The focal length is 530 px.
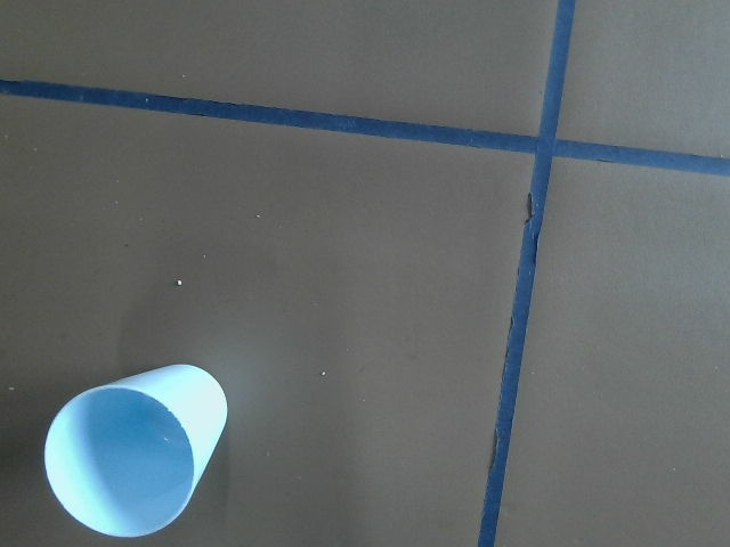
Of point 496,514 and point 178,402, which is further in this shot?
point 496,514

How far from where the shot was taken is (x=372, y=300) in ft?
1.08

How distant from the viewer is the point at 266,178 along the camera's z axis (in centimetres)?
32.4

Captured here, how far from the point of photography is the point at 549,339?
1.067 feet

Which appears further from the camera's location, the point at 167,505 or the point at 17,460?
the point at 17,460

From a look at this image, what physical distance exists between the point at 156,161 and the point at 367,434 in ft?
0.71

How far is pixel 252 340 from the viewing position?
0.33 meters

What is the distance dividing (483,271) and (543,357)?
6.5cm

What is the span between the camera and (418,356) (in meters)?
0.33

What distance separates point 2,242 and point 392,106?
0.856 feet

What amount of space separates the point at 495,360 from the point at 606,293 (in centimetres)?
7.8

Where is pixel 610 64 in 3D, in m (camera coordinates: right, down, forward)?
(0.144, -0.122, 0.310)

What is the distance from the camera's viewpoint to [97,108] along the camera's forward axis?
32.5cm

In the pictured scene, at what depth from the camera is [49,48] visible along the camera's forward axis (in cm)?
32.3

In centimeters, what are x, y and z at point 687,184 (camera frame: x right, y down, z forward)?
(19.1, -5.2, 31.4)

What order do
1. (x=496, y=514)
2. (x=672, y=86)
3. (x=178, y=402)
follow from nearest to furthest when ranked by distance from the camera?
(x=178, y=402) < (x=672, y=86) < (x=496, y=514)

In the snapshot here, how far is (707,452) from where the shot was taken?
1.072ft

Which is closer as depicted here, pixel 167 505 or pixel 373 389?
pixel 167 505

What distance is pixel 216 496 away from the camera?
1.125 ft

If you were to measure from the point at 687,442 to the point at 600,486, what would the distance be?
60 mm

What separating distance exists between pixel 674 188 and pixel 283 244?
0.24 metres

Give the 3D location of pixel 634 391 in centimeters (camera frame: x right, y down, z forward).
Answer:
(16.6, 7.4, 32.5)

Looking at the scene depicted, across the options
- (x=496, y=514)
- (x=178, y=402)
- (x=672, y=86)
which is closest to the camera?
(x=178, y=402)
